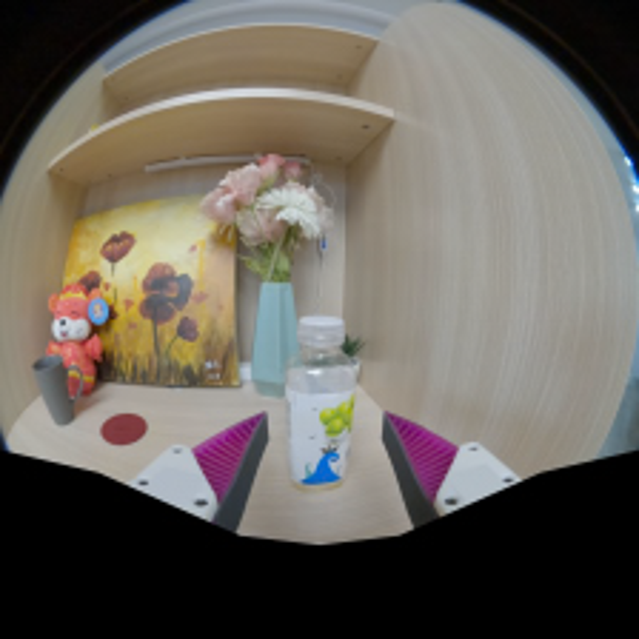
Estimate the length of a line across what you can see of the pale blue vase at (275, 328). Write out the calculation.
Actual size ≈ 19.4 cm
Opposite edges: (275, 283), (275, 395)
Size in the image = 395 - 283 = 112 px
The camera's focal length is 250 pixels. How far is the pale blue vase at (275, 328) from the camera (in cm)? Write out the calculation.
Distance = focal length · actual size / size in the image = 250 · 19.4 / 112 = 43.3 cm
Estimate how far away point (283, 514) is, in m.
0.184
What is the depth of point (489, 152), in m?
0.149
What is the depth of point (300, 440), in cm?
20.7
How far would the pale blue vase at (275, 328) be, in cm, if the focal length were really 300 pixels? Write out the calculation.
Distance = focal length · actual size / size in the image = 300 · 19.4 / 112 = 52.0 cm
